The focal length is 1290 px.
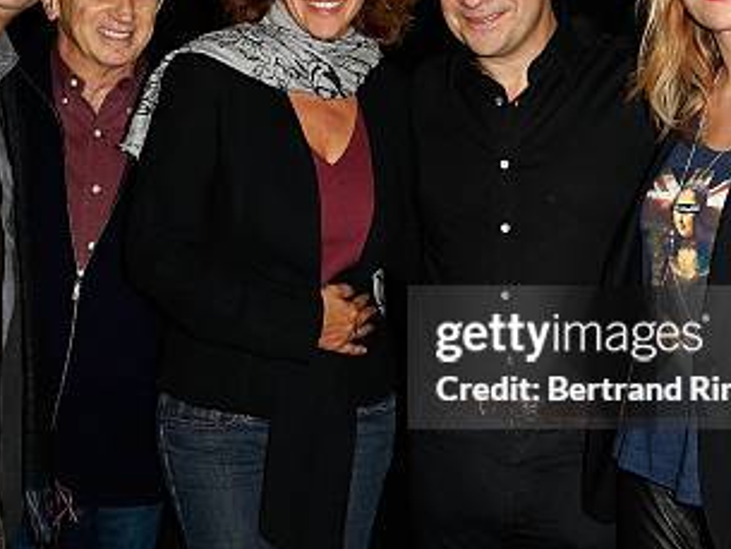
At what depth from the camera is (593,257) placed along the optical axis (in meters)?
2.39

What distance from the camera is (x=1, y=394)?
2229 millimetres

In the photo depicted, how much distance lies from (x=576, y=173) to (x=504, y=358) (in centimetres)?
38

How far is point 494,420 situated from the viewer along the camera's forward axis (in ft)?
7.99

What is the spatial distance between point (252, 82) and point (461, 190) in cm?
45

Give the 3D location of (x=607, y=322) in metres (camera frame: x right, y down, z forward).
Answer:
(0.43, 0.08, 2.33)

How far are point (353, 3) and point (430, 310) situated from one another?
1.99 ft

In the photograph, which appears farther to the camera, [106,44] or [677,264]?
[106,44]

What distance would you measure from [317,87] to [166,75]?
280 millimetres

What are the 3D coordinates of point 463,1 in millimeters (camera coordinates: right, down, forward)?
(184, -510, 2410)

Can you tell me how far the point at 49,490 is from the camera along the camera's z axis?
2514mm

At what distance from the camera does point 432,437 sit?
8.12ft

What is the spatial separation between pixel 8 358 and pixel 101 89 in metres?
0.70

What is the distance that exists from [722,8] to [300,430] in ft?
3.29

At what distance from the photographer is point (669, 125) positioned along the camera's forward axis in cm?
230

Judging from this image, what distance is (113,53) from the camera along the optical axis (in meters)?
2.62

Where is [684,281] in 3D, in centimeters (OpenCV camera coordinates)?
(51, 1, 213)

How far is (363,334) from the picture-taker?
7.66 ft

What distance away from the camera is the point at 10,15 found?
2.21 metres
